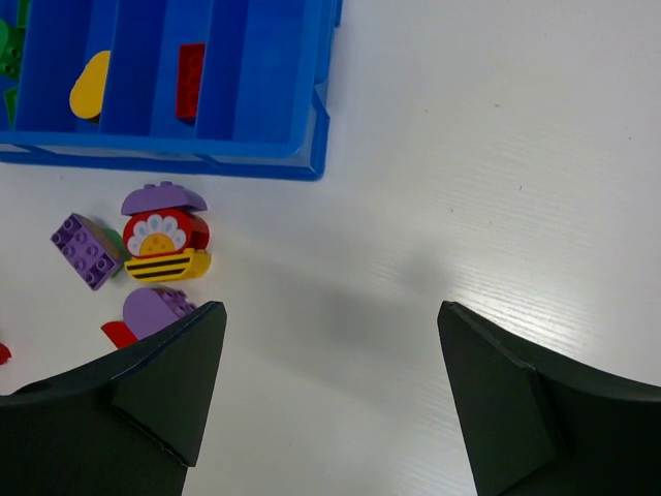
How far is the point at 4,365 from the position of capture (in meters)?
0.389

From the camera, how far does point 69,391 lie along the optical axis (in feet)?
0.232

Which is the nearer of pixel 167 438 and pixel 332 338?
pixel 167 438

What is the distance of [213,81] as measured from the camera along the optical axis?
318 mm

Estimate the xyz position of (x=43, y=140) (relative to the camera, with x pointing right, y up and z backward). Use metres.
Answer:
(-0.216, 0.083, -0.295)

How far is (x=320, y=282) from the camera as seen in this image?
335 millimetres

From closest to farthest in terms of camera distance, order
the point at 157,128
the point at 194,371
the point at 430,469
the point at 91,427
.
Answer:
the point at 91,427
the point at 194,371
the point at 430,469
the point at 157,128

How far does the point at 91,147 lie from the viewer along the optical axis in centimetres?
28.6

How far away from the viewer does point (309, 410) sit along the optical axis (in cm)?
33.0

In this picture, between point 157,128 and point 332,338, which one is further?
point 157,128

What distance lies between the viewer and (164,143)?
10.90 inches

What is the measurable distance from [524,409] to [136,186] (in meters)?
0.379

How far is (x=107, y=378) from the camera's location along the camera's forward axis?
79 mm

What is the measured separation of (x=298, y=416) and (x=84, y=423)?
0.285m

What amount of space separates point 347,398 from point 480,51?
29.9cm

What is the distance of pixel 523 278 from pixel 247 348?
0.749ft

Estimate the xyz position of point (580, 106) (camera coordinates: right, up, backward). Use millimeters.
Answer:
(186, 112, -308)
